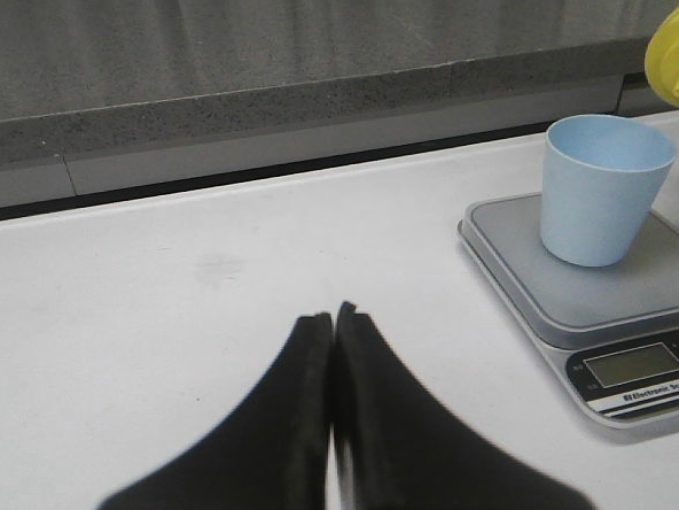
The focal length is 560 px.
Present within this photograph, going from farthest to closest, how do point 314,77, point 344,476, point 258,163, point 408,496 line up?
point 258,163 → point 314,77 → point 344,476 → point 408,496

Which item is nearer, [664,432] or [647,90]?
[664,432]

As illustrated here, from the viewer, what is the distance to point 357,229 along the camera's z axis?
498mm

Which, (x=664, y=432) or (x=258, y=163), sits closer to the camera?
(x=664, y=432)

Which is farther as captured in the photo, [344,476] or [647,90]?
[647,90]

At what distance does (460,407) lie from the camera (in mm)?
347

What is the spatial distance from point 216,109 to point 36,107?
15.5 cm

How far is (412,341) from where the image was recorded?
1.276 ft

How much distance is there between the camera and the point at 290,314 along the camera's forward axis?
1.361 feet

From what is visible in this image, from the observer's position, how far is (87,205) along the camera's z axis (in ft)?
1.798

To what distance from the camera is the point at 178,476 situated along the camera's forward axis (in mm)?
65

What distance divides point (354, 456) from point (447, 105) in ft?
1.799

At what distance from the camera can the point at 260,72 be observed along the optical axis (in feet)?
1.776

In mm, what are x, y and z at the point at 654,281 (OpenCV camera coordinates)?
(208, 17, 379)

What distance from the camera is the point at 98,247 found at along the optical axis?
48.9cm

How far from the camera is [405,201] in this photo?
1.739 ft

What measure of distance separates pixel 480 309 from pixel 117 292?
27.6cm

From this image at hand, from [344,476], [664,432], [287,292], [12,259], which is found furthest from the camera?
[12,259]

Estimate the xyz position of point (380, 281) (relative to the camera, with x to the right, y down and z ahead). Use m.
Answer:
(0.032, 0.021, 0.440)

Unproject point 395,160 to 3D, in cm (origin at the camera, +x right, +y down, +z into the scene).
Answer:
(5.9, -10.1, 59.5)

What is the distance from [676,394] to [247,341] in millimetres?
265

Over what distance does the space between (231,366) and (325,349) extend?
285mm

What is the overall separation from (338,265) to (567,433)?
204 millimetres
